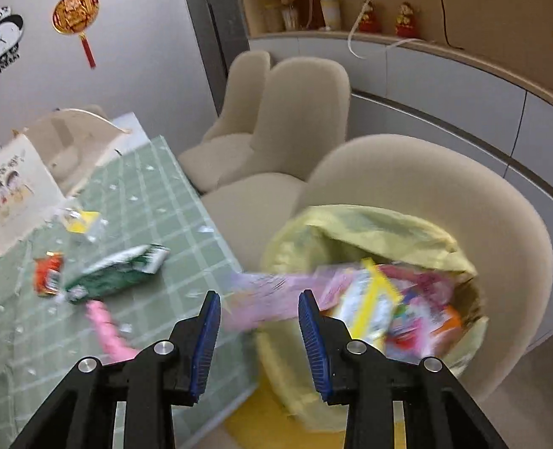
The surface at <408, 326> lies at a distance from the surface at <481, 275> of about 11.3 centimeters.
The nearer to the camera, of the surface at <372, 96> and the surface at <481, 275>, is the surface at <481, 275>.
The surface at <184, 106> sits 195.2 centimeters from the camera.
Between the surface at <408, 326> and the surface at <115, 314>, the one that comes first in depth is the surface at <408, 326>.
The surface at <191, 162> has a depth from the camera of 124.5 centimeters.
